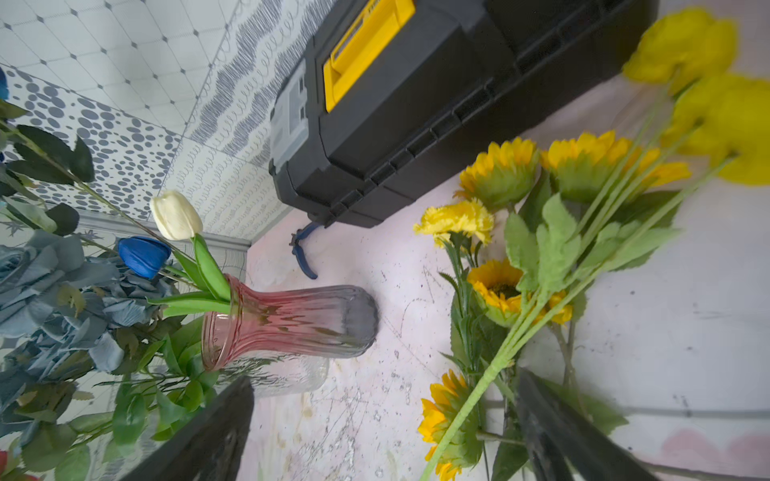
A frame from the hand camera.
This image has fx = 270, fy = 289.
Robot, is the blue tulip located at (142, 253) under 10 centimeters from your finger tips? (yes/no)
No

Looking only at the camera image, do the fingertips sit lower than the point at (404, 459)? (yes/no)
No

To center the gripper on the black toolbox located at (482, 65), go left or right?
Right

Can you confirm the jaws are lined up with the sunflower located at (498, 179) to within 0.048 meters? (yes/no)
No

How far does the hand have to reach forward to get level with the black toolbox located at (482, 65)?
20.0 centimeters

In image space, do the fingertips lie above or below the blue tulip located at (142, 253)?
Below

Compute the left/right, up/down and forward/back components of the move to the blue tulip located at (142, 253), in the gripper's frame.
24.1 centimeters left / 4.8 centimeters down / 16.9 centimeters forward

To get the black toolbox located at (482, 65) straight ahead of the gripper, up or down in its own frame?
Up

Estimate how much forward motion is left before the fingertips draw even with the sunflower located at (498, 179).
19.1 centimeters

